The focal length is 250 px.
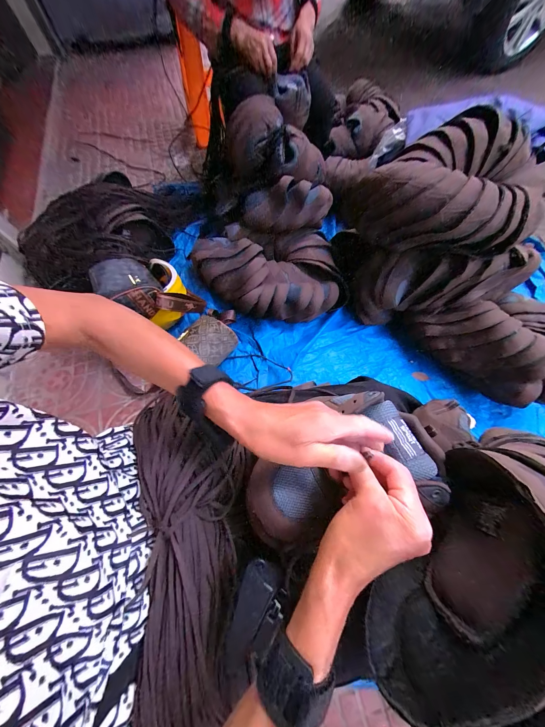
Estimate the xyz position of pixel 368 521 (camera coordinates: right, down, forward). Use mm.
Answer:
(70, 115, 183)

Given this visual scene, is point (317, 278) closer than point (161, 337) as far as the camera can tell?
No

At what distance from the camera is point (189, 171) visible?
1186mm

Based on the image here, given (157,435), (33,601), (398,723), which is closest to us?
(33,601)

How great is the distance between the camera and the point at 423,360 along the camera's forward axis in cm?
75.0

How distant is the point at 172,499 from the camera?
269mm

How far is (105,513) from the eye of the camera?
0.226 metres

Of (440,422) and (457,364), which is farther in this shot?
(457,364)

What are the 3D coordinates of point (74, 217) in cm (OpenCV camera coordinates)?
(-65.0, -47.8, 82.0)

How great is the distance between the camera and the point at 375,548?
6.94 inches

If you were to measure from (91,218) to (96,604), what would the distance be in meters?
1.041

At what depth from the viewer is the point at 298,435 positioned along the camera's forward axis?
8.00 inches

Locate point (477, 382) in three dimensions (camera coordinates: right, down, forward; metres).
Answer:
(0.552, 0.051, 0.674)

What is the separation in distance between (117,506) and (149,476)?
46mm

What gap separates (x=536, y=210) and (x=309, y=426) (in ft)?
2.450

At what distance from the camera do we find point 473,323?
639mm

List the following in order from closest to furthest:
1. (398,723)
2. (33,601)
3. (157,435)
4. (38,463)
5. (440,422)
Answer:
(33,601) → (38,463) → (157,435) → (440,422) → (398,723)

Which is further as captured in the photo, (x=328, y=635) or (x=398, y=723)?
(x=398, y=723)

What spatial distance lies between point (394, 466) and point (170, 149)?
149.6 cm

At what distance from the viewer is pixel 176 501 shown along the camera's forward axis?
26.8 centimetres

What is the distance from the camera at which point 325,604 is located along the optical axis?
17.3 centimetres

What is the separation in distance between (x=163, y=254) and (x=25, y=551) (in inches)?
38.62

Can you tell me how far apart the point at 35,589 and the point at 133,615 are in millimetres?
109
